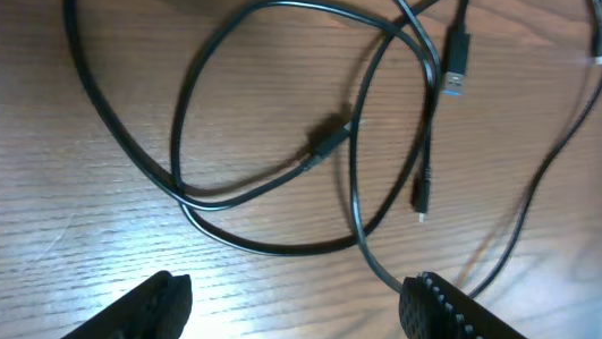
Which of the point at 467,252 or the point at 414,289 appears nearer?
the point at 414,289

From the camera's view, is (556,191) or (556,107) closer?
(556,107)

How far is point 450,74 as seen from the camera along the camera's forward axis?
23.9cm

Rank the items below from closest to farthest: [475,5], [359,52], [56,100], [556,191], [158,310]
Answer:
1. [158,310]
2. [56,100]
3. [359,52]
4. [475,5]
5. [556,191]

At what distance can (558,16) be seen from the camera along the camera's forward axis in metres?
0.290

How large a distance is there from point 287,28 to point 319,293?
155mm

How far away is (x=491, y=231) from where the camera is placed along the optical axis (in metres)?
0.296

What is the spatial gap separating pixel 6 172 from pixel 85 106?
1.60 inches

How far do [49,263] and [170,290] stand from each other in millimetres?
102

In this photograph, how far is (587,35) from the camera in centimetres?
31.2

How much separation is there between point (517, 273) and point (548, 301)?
0.218ft

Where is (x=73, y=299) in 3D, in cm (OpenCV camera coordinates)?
(-10.4, 5.9, 16.6)

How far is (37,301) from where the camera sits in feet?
0.525

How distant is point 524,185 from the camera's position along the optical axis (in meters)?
0.305

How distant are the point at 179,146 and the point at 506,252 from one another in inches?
10.90

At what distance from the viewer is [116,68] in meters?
0.159

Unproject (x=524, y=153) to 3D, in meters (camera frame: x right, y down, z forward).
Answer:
(0.181, -0.013, 0.298)

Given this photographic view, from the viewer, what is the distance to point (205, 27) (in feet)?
0.567

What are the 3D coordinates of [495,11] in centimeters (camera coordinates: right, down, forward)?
(13.8, -11.1, 25.8)

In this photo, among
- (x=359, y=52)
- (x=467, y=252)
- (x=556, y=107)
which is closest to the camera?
(x=359, y=52)

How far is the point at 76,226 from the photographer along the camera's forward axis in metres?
0.162

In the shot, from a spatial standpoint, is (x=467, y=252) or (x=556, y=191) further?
(x=556, y=191)

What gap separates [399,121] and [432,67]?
4.3 cm
